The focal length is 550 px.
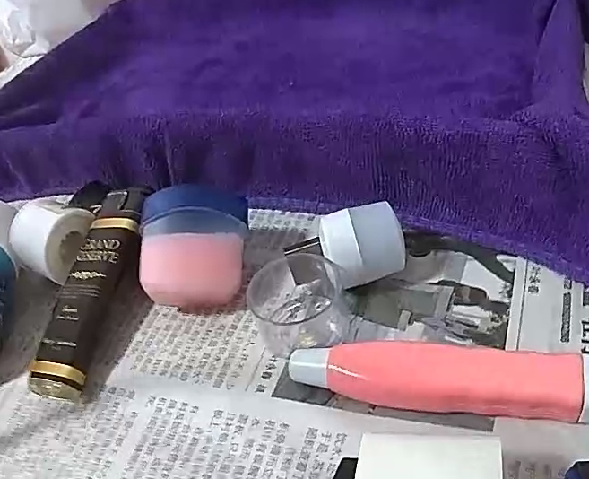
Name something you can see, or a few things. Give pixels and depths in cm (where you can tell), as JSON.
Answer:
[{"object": "purple towel", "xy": [315, 84], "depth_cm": 27.6}, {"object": "black-and-gold tube", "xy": [86, 300], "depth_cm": 17.5}, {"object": "white cap", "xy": [50, 237], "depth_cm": 18.7}, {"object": "clear cup", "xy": [297, 304]}, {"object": "pink pen-like stick", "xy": [458, 385], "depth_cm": 12.6}, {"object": "pink jar", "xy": [191, 255], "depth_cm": 17.1}]

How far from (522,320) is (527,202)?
36 mm

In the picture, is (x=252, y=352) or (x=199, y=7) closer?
(x=252, y=352)

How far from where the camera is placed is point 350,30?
1.071 feet

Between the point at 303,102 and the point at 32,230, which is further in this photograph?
the point at 303,102

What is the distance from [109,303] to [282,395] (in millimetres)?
71

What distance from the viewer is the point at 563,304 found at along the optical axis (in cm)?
14.7

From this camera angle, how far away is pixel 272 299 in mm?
170

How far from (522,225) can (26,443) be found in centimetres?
17.1

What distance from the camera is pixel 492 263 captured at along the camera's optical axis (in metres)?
0.16

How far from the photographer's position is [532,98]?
0.708 ft

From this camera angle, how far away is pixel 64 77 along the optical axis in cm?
35.2

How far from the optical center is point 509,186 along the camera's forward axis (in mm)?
155

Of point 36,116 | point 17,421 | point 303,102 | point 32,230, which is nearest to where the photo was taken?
point 17,421

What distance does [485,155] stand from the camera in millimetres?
156

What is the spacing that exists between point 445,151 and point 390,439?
3.60 inches

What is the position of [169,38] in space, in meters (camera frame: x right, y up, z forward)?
(-0.100, 0.148, 0.387)

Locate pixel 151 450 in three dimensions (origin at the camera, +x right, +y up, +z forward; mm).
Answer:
(-43, -55, 143)
